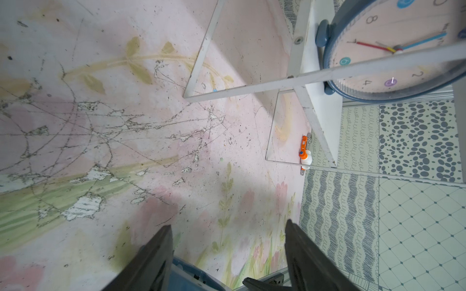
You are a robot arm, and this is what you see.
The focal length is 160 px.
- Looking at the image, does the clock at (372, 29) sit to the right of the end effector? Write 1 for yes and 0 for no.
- 1
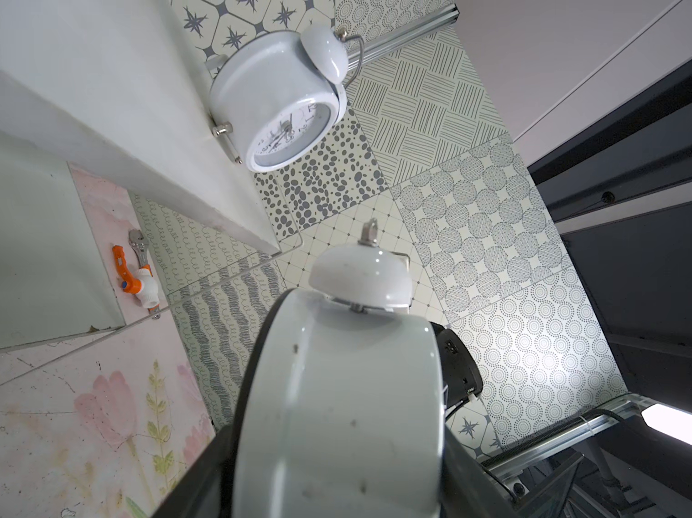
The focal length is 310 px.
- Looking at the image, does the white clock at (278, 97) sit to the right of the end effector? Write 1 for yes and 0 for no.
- 0
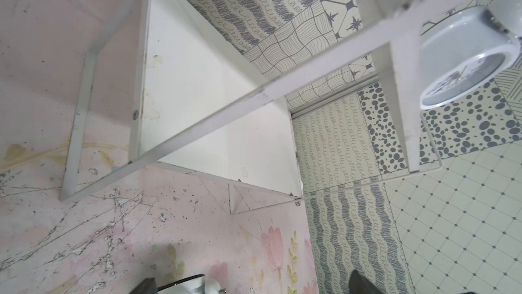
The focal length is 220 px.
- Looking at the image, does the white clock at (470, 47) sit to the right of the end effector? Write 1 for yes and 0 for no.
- 1
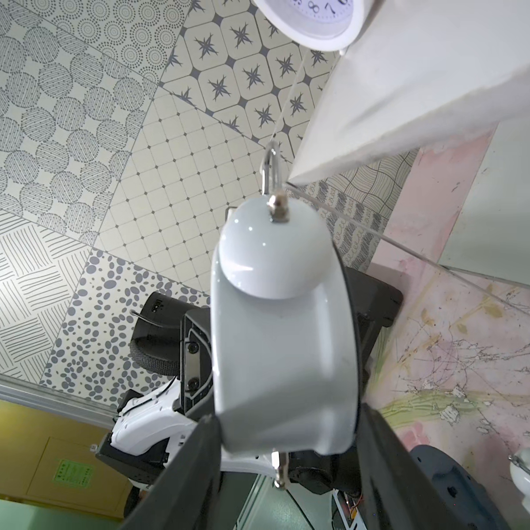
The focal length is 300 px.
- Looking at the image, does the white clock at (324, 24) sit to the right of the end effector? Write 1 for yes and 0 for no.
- 1
